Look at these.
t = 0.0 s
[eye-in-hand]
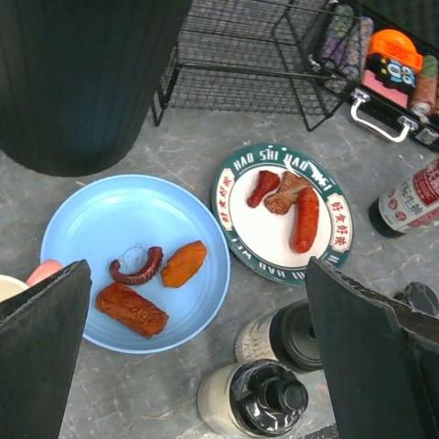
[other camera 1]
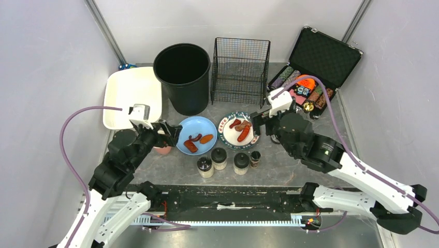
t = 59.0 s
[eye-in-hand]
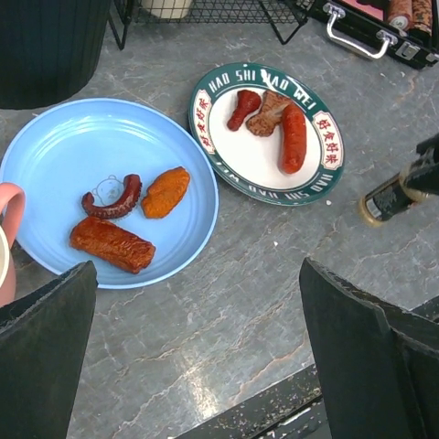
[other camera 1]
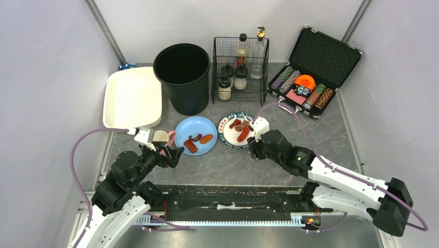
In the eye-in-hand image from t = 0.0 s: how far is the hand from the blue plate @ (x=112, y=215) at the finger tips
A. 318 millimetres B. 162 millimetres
A
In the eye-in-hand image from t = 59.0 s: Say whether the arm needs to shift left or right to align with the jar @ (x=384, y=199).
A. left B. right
B
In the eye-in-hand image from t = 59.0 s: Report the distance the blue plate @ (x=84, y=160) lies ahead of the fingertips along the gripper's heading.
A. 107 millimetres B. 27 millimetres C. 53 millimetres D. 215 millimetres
D
